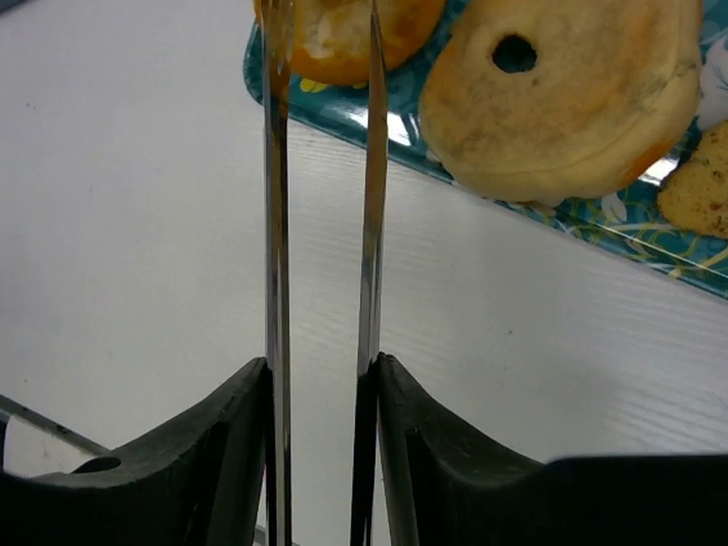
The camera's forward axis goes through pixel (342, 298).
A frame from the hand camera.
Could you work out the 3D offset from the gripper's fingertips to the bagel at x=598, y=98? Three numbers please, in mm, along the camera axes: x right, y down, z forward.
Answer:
(96, -90, 29)
